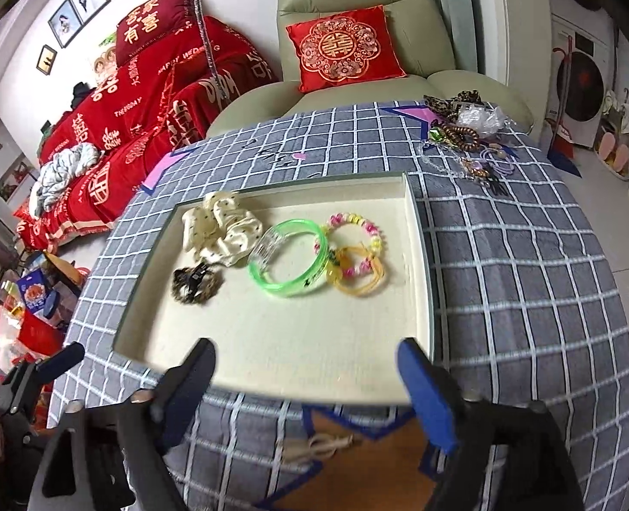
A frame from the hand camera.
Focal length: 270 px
shallow grey tray position in the image:
<423, 253>
Euclidean distance the surface at <155, 237> to the surface at <123, 196>:
114 centimetres.
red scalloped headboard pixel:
Not visible.
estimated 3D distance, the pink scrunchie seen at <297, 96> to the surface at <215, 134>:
Not in this picture.
beige clip (x, y):
<326, 445>
the surface at <204, 282> distance from the surface at <219, 399>:
12 centimetres.
cream dotted scrunchie in view:
True.
